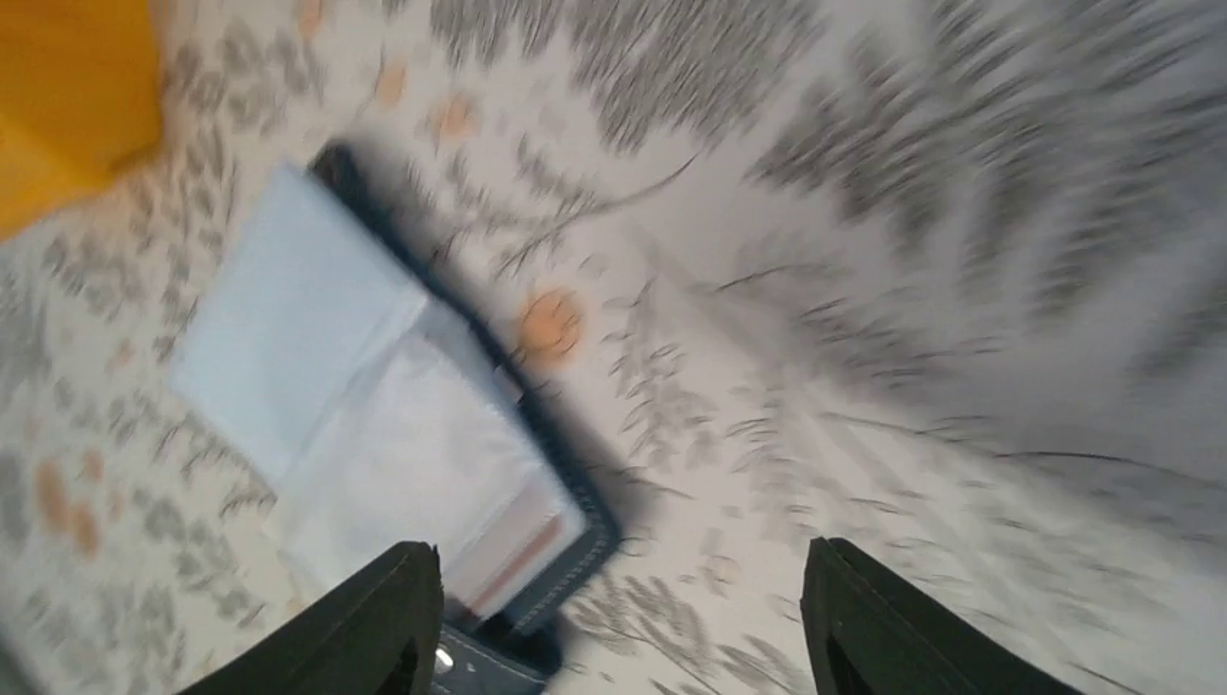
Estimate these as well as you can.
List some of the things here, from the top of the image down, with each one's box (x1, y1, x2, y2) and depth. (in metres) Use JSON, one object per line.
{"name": "yellow object", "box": [0, 0, 161, 240], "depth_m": 0.224}
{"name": "dark blue wallet", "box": [310, 142, 622, 695], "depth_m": 0.161}

